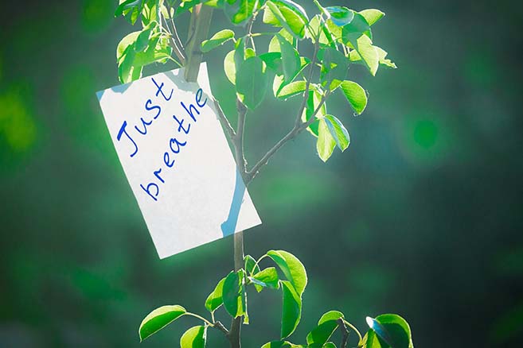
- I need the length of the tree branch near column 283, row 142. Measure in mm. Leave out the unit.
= 80
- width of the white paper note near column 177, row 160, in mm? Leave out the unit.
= 69
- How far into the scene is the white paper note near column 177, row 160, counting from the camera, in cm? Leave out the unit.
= 53.3
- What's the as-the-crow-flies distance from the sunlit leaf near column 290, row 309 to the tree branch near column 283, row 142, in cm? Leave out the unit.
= 11.1
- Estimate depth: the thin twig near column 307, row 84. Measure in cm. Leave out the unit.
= 51.9
